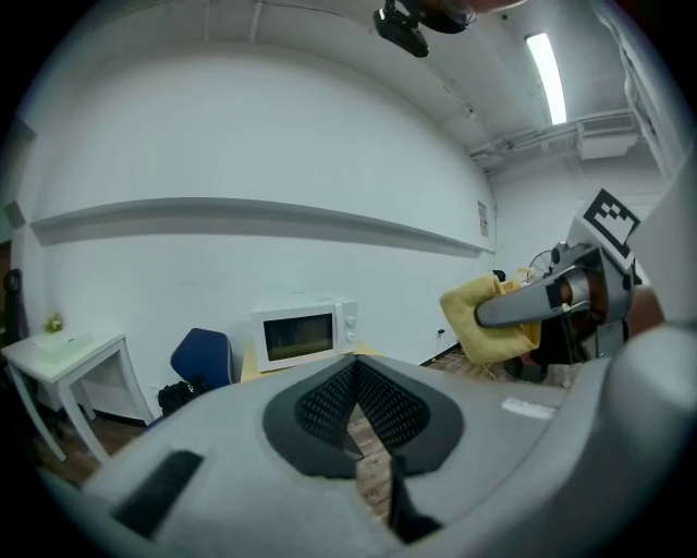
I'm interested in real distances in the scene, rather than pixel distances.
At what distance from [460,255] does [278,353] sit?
236.6 cm

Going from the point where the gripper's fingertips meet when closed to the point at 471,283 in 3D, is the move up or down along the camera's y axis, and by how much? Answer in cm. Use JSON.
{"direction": "up", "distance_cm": 4.7}

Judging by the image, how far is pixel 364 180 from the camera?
103.3 centimetres

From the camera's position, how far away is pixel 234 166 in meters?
0.659

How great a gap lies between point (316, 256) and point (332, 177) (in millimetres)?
521

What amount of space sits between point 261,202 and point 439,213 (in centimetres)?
154.0

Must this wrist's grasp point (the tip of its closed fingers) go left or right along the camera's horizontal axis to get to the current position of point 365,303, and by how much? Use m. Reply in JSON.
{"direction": "right", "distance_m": 0.108}

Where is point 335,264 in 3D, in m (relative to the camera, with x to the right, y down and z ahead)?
(-0.102, -0.100, 1.144)

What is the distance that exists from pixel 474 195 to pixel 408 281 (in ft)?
5.993

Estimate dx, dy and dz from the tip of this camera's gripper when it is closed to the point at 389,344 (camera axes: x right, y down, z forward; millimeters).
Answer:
(348, 558, 1316)

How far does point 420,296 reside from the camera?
1.603 meters

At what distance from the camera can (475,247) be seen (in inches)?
78.91

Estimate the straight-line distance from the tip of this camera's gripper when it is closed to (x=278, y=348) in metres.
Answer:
0.586

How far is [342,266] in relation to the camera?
1.168 m

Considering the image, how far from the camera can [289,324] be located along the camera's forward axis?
23.32 inches

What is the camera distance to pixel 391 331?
1430mm

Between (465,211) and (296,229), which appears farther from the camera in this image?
(465,211)

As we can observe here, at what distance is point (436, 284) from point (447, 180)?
1.210m

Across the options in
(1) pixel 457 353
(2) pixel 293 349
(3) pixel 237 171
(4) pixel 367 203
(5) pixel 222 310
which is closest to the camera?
(2) pixel 293 349

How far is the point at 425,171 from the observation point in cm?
135.1

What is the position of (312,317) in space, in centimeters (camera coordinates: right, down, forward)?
(-15.3, 15.6, 63.2)

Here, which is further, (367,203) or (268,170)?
(367,203)

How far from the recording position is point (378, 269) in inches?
52.06

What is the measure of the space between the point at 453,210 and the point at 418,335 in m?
1.436

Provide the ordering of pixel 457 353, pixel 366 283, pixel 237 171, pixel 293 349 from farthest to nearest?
pixel 457 353, pixel 366 283, pixel 237 171, pixel 293 349

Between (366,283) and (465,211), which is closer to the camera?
(366,283)

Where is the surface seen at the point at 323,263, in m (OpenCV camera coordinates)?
(-0.180, -0.104, 1.101)
